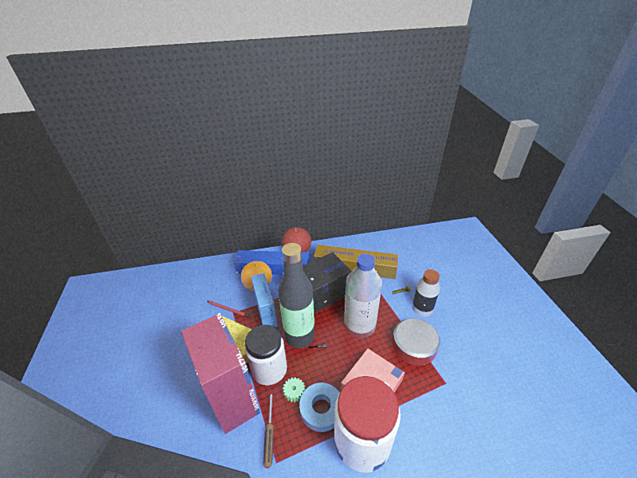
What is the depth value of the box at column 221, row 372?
467 mm
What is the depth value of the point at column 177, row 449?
544 mm
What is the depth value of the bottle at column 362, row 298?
611 mm
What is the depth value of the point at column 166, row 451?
532 mm
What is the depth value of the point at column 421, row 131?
1056 mm
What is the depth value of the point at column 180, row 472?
510 mm
